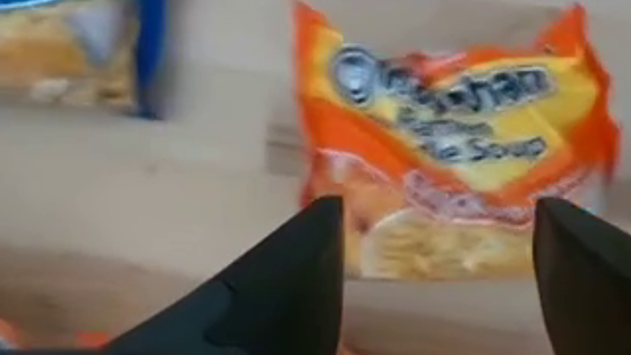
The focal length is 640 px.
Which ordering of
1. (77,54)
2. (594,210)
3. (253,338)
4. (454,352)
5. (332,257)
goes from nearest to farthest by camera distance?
1. (253,338)
2. (332,257)
3. (594,210)
4. (77,54)
5. (454,352)

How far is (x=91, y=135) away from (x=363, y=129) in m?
0.14

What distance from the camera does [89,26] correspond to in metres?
0.25

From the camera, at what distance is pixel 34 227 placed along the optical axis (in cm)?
31.1

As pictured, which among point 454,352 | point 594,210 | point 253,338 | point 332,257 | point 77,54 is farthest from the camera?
point 454,352

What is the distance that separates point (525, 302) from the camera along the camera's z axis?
27.4cm

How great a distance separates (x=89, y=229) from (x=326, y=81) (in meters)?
0.14

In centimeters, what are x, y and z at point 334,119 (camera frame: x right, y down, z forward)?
(0.7, -2.2, 23.1)

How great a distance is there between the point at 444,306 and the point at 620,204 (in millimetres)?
88

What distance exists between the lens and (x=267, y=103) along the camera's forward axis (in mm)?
283

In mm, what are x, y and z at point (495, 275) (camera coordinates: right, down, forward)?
(67, 36, 232)

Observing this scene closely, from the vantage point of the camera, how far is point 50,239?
0.31 meters

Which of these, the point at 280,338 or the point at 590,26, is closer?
the point at 280,338

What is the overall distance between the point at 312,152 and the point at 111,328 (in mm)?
139

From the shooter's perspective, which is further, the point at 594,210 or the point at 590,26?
the point at 590,26

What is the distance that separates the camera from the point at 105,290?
30.9 cm

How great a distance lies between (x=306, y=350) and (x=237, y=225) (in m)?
0.22

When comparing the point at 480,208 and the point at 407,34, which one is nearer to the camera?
the point at 480,208

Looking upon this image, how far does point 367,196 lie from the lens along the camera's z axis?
9.41 inches

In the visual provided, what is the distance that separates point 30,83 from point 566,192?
0.20m

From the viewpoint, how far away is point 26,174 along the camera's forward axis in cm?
30.7

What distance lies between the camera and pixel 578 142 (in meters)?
0.20

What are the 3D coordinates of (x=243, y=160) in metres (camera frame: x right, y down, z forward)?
(-0.031, -0.008, 0.288)
